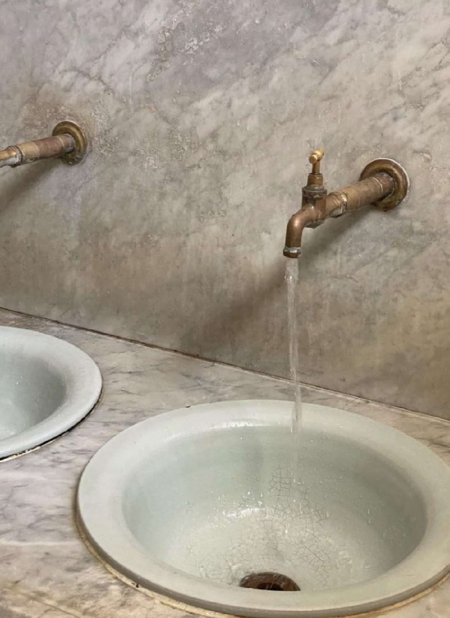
> What's the camera's distance to the drain hole (metres)? No need to be exact.
1.3
> Depth of the patinaed brass fitting seen at [345, 200] from the viewer (metres)? No need to be exact.
1.3
> Tell me how far into the scene the brass escutcheon plate seen at [395, 176] sits, measured from the camera. Measure in metres. No need to be exact.
1.3
> Pixel [382, 211] is how far from the camera (metres)? No need to be exact.
1.3
